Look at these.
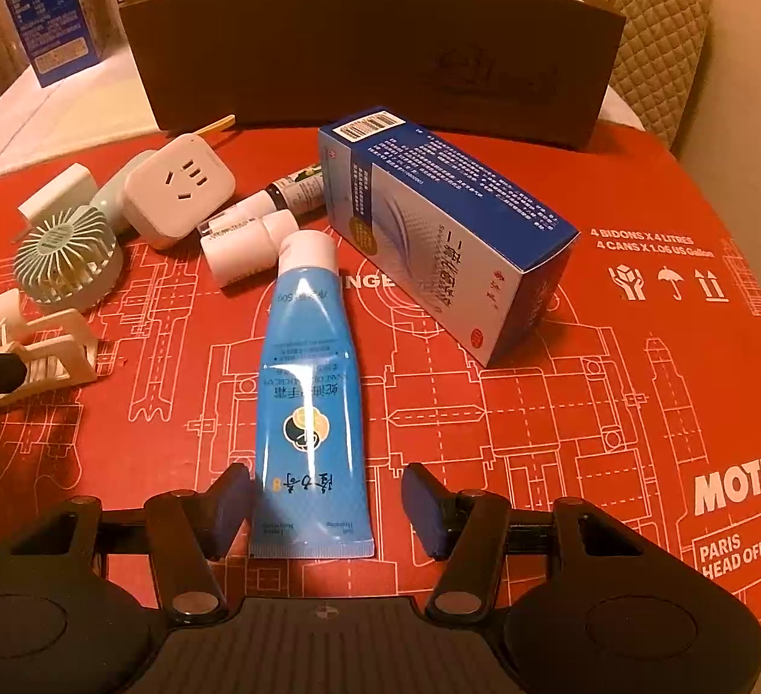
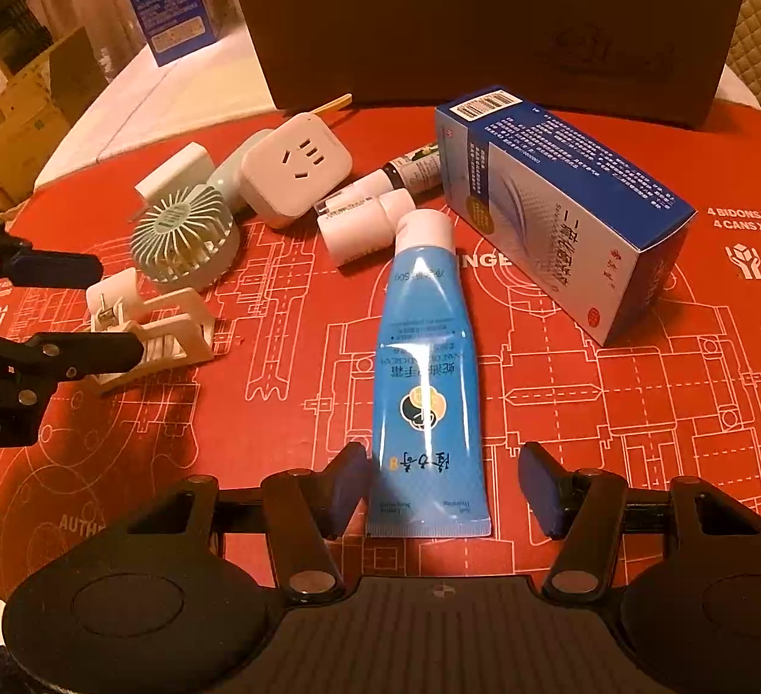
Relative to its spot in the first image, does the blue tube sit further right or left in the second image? right
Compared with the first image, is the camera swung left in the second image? yes
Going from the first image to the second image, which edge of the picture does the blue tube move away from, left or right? left
